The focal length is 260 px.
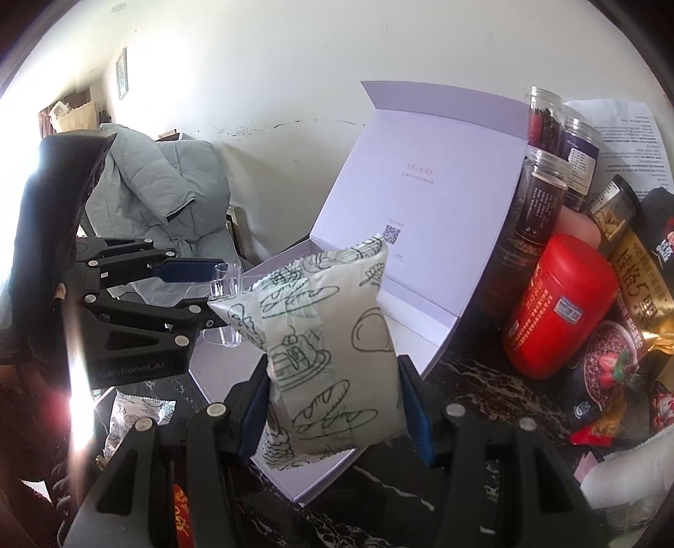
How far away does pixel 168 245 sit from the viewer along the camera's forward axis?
62.9cm

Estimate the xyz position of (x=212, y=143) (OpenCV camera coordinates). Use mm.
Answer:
(-422, -513, 713)

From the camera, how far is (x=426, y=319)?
273 mm

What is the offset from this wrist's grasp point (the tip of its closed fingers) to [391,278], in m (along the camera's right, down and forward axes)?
(0.062, -0.052, 0.156)

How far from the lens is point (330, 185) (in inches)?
21.85

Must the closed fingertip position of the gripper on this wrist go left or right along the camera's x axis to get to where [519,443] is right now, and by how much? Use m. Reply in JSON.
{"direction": "right", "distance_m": 0.055}

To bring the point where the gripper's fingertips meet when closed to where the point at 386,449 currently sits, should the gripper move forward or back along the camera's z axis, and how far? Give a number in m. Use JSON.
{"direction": "forward", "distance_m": 0.072}

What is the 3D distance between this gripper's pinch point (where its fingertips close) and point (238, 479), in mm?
165

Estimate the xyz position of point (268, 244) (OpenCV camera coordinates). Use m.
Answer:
(-0.221, -0.159, 0.834)

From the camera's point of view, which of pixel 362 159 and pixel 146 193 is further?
pixel 146 193

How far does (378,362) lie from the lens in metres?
0.091

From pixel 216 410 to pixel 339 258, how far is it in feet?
0.270

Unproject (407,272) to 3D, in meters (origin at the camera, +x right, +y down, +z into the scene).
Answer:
(0.079, -0.021, 0.274)

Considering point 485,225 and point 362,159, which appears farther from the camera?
point 362,159

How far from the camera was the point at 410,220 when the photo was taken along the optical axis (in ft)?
0.901

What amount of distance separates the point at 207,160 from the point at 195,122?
233 millimetres

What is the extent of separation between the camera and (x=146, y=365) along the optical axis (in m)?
0.086

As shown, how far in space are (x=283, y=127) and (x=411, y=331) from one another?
0.545 m

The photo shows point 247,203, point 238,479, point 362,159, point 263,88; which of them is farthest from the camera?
point 247,203

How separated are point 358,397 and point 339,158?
521 millimetres

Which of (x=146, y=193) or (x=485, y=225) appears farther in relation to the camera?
(x=146, y=193)

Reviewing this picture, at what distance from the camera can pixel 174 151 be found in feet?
2.054

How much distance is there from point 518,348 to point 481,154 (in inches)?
8.86

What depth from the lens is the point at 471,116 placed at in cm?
22.5

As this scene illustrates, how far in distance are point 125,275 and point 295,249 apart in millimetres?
232

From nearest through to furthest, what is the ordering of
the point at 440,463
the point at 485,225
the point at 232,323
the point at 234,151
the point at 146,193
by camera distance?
the point at 440,463 → the point at 232,323 → the point at 485,225 → the point at 146,193 → the point at 234,151

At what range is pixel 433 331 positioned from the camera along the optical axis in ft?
0.896
